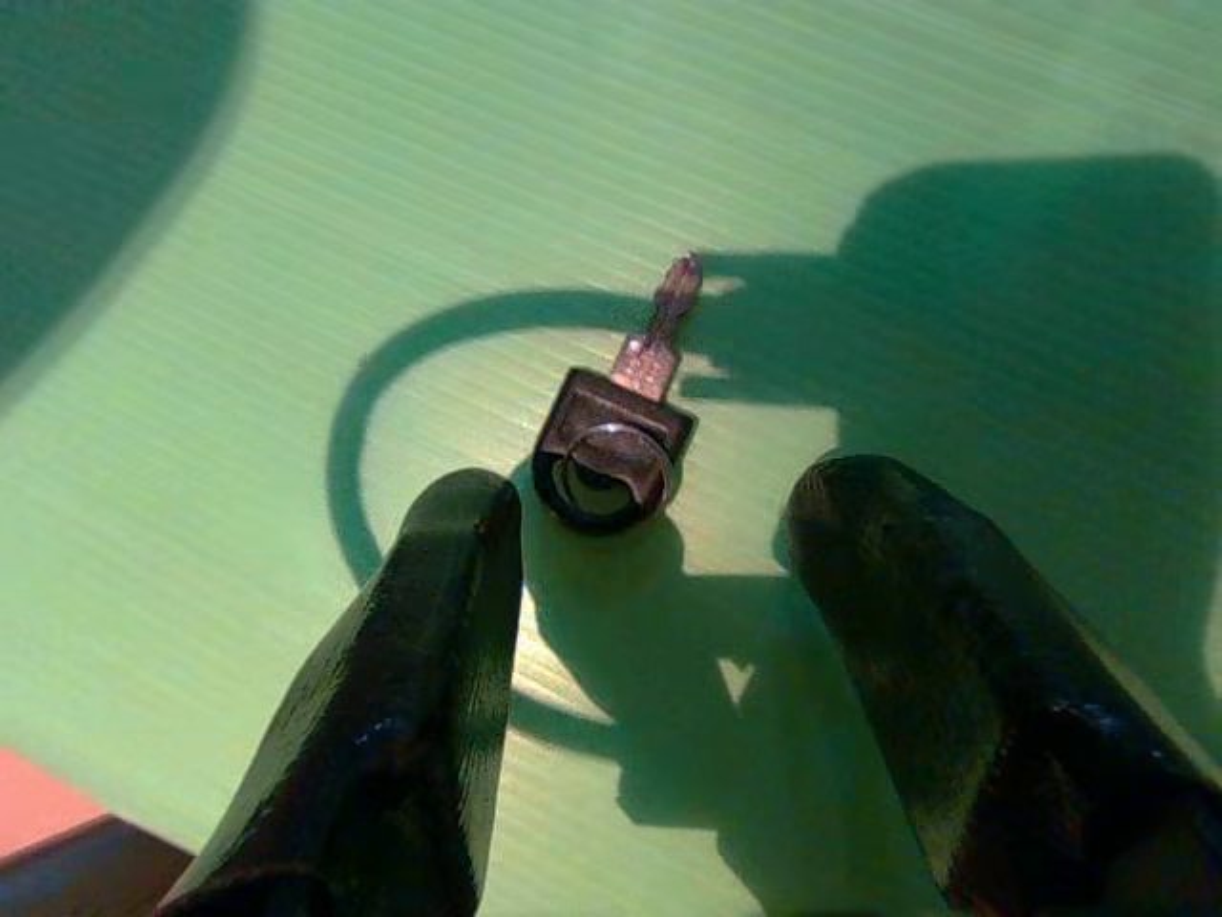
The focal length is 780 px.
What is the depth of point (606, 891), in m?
0.118
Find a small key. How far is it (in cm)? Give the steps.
Position in the image: (613, 440)
Opposite edges: (584, 530), (674, 262)
Apparent size = √((674 - 584)² + (530 - 262)²) = 283 px
Actual size ≈ 4.2 cm
Depth = focal length · actual size / apparent size = 780 · 4.2 / 283 = 11.6 cm
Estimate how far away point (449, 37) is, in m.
0.124
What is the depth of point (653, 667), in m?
0.118
